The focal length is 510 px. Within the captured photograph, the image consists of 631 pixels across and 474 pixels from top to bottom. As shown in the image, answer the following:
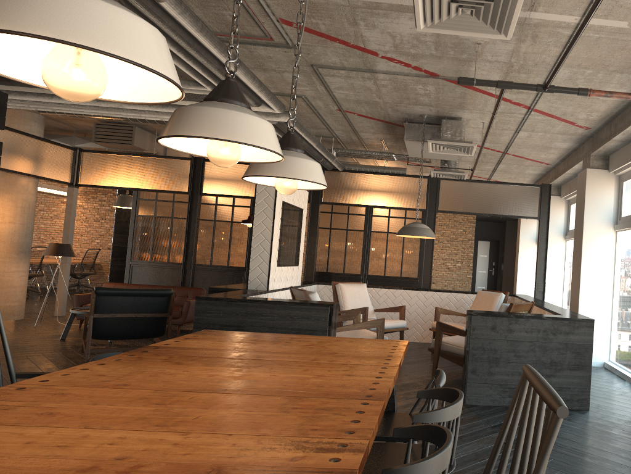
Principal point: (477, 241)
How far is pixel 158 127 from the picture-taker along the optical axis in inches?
320

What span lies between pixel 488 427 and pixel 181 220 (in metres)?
8.10

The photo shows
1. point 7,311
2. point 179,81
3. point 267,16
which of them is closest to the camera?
point 179,81

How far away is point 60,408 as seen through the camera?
1386 mm

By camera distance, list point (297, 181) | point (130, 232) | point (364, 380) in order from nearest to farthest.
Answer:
point (364, 380)
point (297, 181)
point (130, 232)

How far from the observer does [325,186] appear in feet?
7.81

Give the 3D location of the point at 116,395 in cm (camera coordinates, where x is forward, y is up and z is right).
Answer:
(154, -46, -108)

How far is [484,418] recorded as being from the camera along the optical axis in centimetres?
421

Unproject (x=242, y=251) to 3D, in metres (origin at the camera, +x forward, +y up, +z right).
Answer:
(9.59, -0.17, -4.41)

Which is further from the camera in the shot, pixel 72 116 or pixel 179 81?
pixel 72 116

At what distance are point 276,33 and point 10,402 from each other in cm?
370

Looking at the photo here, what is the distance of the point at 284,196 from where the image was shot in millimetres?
6004

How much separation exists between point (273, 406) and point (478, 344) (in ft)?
10.4

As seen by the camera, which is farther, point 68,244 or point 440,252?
point 440,252

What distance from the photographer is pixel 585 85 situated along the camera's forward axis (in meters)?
5.10

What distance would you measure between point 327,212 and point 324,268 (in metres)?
1.05

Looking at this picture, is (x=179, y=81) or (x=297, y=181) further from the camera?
(x=297, y=181)

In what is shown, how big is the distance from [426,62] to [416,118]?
6.37 feet

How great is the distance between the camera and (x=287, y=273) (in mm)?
6310

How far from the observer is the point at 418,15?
3063mm

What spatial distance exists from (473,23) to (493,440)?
9.27 ft

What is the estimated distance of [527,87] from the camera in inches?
169

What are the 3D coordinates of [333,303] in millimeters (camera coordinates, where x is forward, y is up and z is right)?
(4616, -550, -1304)
